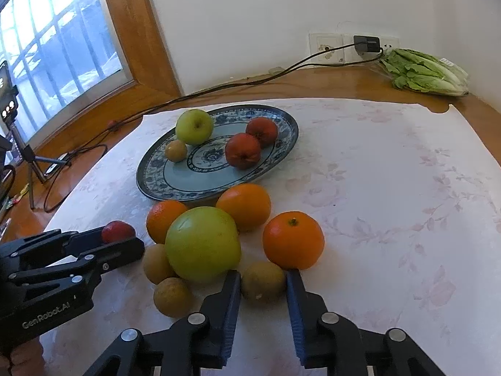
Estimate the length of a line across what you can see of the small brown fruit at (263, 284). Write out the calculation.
True size ≈ 2.2 cm
Opposite edges: (263, 260), (263, 302)
Size in pixels = 302 - 260 = 42 px
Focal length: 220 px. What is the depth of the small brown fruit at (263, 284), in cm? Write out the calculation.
Distance from the camera = focal length * true size / size in pixels = 220 * 2.2 / 42 = 11.5 cm
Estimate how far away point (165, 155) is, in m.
0.220
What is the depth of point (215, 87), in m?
0.460
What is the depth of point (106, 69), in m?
0.505
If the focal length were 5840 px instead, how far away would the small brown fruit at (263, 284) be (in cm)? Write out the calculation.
Distance from the camera = focal length * true size / size in pixels = 5840 * 2.2 / 42 = 305.9 cm
